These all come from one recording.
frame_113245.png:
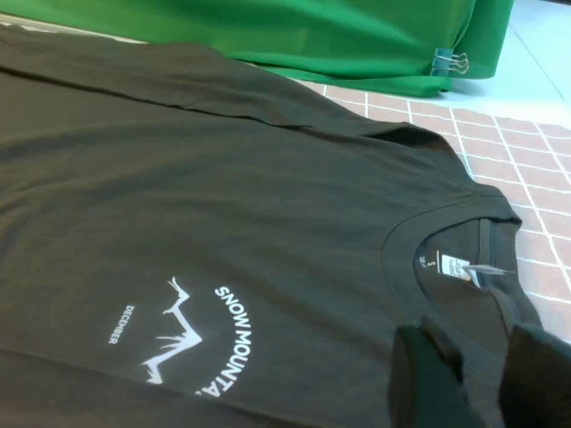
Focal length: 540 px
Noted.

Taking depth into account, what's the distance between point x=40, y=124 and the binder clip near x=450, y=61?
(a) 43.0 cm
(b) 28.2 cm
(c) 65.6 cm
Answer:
a
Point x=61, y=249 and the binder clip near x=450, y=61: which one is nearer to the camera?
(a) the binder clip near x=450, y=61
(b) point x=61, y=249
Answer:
b
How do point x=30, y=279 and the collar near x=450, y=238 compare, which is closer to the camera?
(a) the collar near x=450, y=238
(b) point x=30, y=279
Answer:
b
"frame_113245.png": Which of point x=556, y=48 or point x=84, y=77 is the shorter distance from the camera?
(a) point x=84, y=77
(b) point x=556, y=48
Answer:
a
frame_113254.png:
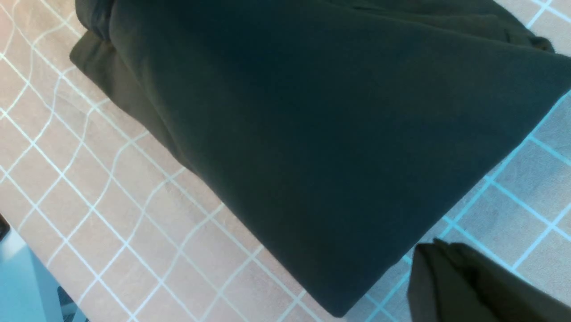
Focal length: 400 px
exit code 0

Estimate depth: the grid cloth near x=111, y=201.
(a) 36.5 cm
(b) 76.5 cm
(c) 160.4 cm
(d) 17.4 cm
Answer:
a
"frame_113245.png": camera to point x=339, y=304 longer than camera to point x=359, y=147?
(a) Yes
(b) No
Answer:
b
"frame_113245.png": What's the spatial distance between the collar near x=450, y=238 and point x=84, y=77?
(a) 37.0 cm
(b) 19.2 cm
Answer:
a
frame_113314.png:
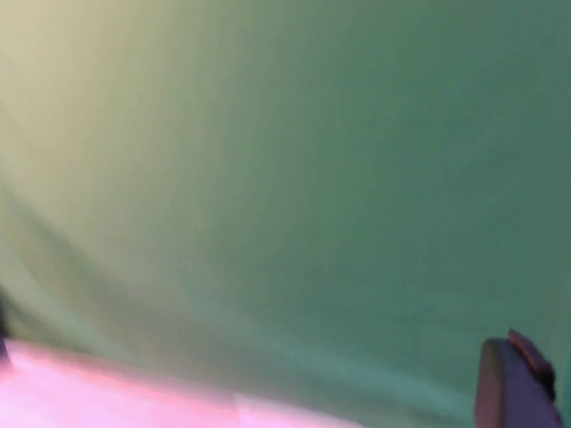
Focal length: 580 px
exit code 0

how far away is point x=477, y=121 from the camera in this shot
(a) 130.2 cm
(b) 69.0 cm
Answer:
b
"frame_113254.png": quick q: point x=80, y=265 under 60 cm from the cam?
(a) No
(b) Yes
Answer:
b
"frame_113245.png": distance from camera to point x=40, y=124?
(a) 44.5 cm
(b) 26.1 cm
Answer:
a
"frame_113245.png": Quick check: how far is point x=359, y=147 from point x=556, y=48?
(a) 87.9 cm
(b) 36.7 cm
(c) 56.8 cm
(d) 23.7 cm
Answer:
c
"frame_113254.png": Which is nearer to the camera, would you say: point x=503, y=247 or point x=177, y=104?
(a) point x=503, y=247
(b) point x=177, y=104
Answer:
a
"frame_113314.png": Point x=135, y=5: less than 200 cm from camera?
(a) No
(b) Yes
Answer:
b
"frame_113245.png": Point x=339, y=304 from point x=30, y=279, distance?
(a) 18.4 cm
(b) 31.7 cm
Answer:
a
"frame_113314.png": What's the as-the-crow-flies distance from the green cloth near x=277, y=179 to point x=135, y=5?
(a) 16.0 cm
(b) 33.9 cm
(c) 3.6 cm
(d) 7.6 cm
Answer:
b
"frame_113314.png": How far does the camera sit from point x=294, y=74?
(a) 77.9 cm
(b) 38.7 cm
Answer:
a
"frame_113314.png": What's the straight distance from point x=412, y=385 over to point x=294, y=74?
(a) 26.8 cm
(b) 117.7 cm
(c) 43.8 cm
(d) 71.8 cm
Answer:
c
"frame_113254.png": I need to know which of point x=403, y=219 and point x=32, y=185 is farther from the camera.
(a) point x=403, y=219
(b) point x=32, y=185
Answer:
b
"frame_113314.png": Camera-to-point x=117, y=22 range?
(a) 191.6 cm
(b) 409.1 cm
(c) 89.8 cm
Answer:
c
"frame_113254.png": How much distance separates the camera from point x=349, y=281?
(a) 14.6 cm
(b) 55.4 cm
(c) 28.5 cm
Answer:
c
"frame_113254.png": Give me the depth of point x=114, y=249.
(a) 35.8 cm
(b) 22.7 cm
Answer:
a
